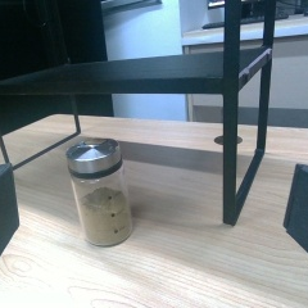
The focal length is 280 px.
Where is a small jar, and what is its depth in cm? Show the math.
Position in the image: (102, 193)
Opposite edges: (90, 137), (109, 246)
Apparent span = √((109 - 90)² + (246 - 137)²) = 111 px
Actual span ≈ 15.2 cm
Distance from the camera = focal length × actual span / apparent span = 280 × 15.2 / 111 = 38.3 cm
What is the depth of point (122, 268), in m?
0.35
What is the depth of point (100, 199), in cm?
36.5
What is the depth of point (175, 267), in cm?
33.9
